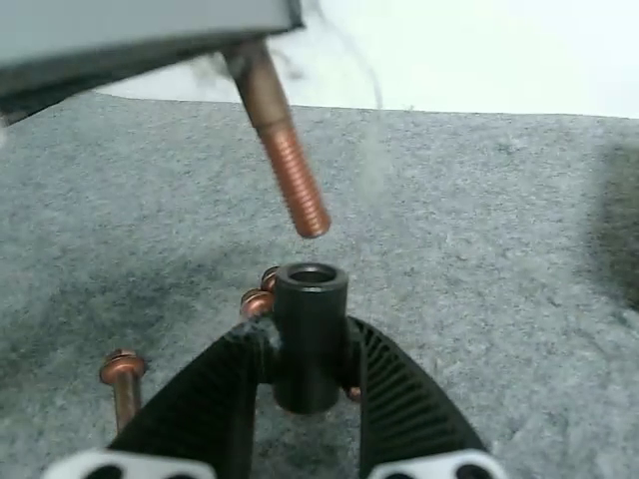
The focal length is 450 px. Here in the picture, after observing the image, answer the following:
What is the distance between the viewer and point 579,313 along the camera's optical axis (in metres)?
0.22

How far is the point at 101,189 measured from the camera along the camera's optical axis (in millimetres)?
392

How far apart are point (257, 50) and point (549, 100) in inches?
14.65

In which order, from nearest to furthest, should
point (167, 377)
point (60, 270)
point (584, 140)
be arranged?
point (167, 377) < point (60, 270) < point (584, 140)

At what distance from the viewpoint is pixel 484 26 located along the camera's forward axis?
39.5cm

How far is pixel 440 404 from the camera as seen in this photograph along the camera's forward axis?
9.1 centimetres

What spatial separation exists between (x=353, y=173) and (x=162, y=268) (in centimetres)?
16.8

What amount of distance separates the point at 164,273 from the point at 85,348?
6.2 centimetres

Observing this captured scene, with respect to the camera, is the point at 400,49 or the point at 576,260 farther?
the point at 400,49

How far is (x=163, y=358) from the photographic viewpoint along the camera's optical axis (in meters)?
0.23

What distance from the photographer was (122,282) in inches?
10.94

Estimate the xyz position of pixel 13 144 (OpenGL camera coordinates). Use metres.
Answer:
(-0.364, 0.109, -0.514)

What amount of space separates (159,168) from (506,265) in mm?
313

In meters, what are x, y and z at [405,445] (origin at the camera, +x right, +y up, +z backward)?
(0.013, -0.037, -0.082)

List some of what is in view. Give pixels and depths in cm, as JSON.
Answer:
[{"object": "short black cylindrical sleeve", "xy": [311, 323], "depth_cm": 10.5}]

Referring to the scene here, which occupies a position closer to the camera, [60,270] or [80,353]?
[80,353]

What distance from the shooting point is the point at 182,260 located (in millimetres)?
291

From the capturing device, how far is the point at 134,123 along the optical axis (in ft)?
1.73
